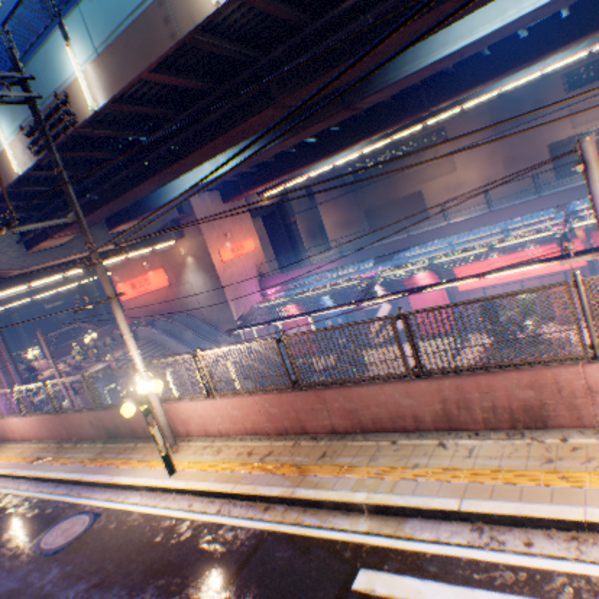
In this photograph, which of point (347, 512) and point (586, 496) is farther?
point (347, 512)

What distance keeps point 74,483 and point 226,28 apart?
12567 mm

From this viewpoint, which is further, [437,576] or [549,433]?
[549,433]

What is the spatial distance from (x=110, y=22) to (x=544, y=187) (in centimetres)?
4149

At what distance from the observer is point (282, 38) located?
1349 cm

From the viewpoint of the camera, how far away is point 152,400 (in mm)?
10930

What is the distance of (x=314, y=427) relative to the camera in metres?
9.64

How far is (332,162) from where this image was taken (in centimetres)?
3722

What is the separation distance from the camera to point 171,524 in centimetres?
838

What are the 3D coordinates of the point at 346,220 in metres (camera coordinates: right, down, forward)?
(5.10, -9.05, 55.42)

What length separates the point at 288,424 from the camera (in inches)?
392

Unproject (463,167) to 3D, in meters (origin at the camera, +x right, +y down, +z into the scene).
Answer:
(15.69, -12.83, 48.09)

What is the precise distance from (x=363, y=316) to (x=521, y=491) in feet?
92.3

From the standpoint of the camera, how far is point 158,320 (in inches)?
1400

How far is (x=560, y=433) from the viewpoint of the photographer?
23.9ft

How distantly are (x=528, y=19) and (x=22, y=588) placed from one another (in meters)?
20.7

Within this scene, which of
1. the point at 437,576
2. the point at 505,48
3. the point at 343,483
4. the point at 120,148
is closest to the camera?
the point at 437,576

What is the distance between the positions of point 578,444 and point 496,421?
3.72 ft

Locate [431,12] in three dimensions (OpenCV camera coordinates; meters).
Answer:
(3.05, -6.79, 11.71)

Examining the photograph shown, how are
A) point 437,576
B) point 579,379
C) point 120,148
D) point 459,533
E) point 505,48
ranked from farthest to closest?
point 505,48 → point 120,148 → point 579,379 → point 459,533 → point 437,576

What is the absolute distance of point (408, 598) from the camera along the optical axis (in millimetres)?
5395

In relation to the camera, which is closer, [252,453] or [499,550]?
[499,550]

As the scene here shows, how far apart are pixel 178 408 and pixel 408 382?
619 centimetres
